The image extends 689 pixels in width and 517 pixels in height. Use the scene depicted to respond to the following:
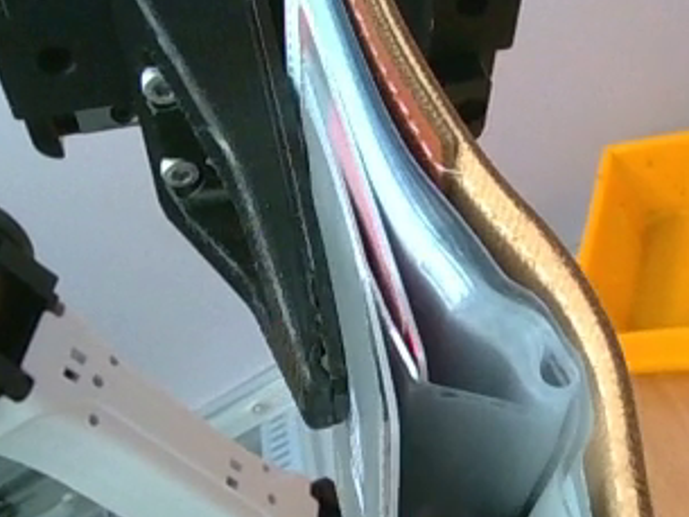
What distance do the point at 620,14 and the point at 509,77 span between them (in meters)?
0.096

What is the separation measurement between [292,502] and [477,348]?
425mm

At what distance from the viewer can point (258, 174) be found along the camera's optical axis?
0.125 m

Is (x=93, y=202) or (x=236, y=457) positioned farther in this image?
(x=93, y=202)

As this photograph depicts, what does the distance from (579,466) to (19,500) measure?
972mm

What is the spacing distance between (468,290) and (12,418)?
339mm

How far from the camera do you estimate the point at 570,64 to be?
698 millimetres

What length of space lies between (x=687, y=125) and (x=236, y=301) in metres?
0.423

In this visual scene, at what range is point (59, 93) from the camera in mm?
173

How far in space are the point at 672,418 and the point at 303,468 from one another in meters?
0.305

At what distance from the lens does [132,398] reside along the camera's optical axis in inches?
16.79

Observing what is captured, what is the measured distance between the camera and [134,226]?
74.9 centimetres

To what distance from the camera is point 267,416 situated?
32.04 inches

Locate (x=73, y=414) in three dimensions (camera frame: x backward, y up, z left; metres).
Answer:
(-0.394, -0.069, 0.119)

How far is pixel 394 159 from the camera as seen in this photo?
9.3 cm

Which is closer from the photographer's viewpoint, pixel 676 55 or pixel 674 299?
pixel 674 299

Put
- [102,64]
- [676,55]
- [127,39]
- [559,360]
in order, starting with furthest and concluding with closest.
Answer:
[676,55], [102,64], [127,39], [559,360]

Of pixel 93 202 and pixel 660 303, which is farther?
pixel 93 202

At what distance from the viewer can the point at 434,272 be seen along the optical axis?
0.299 feet

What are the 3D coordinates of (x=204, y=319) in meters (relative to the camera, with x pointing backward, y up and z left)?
(-0.814, -0.056, 0.126)

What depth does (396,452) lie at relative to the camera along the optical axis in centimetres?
10.2

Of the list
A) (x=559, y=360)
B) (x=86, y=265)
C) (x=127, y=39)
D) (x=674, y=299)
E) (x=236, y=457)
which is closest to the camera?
(x=559, y=360)

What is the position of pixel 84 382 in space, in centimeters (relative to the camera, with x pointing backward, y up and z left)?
(-40.3, -5.6, 11.6)
